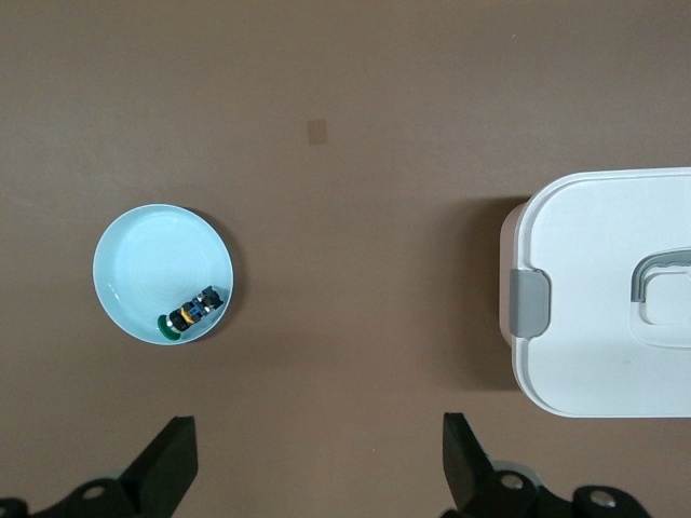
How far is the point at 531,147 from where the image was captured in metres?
0.52

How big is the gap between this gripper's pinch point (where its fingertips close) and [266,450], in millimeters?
481

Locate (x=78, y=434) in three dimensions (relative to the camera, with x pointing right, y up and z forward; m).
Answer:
(-0.390, -0.246, 0.597)

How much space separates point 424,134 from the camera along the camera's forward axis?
0.52 meters

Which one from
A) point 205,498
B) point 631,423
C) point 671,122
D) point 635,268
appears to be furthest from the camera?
point 205,498

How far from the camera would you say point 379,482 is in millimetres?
587

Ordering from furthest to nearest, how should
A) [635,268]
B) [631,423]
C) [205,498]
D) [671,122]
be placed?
[205,498] → [631,423] → [671,122] → [635,268]

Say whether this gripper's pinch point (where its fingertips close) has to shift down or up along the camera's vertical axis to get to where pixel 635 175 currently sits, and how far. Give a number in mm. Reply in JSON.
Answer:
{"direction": "up", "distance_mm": 143}

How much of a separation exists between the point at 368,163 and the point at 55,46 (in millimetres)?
426

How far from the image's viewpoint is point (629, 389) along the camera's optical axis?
0.41 meters

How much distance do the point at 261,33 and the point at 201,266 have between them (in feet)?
1.00

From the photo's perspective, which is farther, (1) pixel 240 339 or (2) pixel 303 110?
(1) pixel 240 339

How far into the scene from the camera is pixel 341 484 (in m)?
0.59

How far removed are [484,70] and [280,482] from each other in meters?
0.62

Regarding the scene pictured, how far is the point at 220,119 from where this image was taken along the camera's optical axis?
0.53 meters

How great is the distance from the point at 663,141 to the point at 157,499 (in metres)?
0.63

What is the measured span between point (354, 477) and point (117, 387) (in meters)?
0.36

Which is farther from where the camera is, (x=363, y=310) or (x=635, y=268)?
(x=363, y=310)

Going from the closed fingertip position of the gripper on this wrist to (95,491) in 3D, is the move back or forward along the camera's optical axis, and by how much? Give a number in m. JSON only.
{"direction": "back", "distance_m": 0.062}

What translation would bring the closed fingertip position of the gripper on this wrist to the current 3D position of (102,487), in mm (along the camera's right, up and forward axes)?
(-52, 6, -60)

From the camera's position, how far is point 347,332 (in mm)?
561

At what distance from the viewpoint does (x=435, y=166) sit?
52.8 centimetres

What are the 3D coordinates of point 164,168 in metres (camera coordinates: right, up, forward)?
(-0.240, 0.124, 0.543)

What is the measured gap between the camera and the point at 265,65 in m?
0.52

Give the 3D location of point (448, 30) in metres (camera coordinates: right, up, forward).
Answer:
(0.122, 0.285, 0.507)

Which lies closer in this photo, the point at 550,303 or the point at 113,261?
the point at 550,303

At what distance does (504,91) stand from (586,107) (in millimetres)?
103
